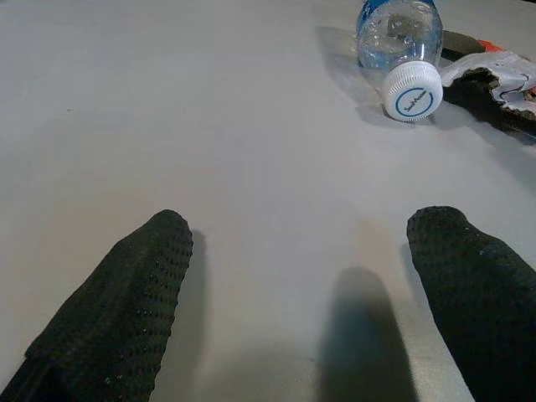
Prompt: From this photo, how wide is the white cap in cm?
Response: 2.9

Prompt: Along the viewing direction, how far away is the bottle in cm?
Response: 19.9

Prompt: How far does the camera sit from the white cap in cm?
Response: 17.5

